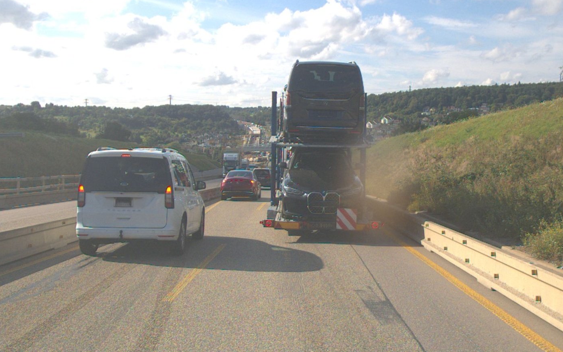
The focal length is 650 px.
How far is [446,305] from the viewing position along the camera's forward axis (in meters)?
7.27

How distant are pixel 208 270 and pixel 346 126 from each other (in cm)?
561

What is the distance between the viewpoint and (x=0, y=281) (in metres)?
8.97

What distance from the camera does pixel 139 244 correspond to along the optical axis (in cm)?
1091

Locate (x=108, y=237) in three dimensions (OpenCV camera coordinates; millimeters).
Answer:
(-2761, 929, 10512)

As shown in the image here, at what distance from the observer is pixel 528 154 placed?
95.3 ft

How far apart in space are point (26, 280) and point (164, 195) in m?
2.50

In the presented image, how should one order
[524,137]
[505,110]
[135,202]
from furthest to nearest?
[505,110], [524,137], [135,202]

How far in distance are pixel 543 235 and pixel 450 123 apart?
58.6m

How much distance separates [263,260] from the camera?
1104 centimetres

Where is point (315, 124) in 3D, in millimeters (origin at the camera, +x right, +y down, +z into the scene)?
(752, -1078, 14323)

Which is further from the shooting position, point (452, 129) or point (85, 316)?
point (452, 129)

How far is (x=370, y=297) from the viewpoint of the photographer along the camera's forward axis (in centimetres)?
790

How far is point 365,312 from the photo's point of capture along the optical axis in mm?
7047

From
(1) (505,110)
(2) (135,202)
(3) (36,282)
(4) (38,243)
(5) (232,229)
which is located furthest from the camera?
(1) (505,110)

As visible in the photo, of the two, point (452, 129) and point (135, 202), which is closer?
point (135, 202)

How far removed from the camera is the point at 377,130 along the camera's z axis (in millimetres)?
14204

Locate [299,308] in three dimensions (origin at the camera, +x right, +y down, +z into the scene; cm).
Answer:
(20, 142, 731)

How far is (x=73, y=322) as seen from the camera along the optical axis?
6.60m

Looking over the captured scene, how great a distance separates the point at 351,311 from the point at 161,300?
2.27m

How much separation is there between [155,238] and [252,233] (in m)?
5.37

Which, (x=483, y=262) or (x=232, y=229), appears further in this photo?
(x=232, y=229)

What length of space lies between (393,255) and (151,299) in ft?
17.5
